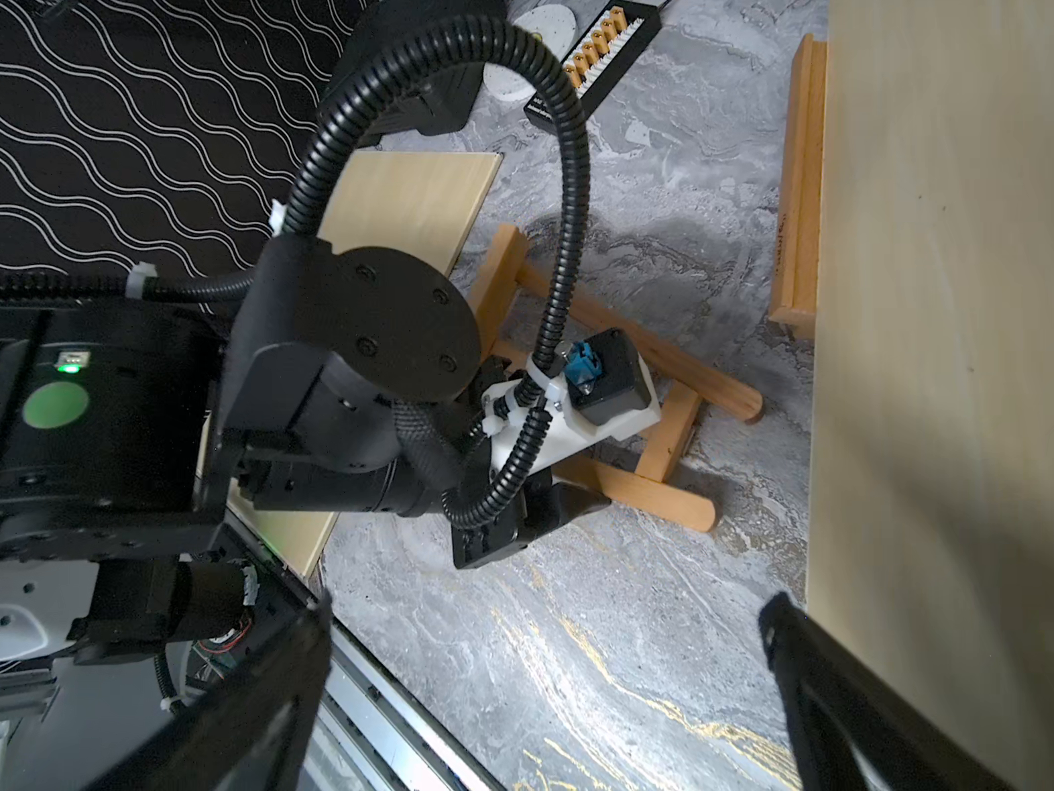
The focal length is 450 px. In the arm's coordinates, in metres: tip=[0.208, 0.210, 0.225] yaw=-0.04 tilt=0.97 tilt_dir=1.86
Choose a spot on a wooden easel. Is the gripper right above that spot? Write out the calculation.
Wooden easel: pixel (641, 487)
Where the gripper would land: (709, 615)
Offset right in the image ≈ -0.028 m
Offset up in the image ≈ 0.068 m
Image right, in the arm's axes = (cos(yaw), sin(yaw)) = (cos(-0.04), sin(-0.04)) = (0.999, -0.040)
Image up, in the arm's axes = (-sin(yaw), cos(yaw)) = (0.040, 0.999)
Move = offset right × image right + offset up × image up = -0.028 × (0.999, -0.040) + 0.068 × (0.040, 0.999) = (-0.025, 0.069) m
Target = tip + move = (0.208, 0.210) + (-0.025, 0.069) = (0.183, 0.279) m
Distance to move = √((-0.025)² + 0.069²) = 0.073 m
Lined up (within 0.02 m)? 0.073 ≥ 0.02, so no
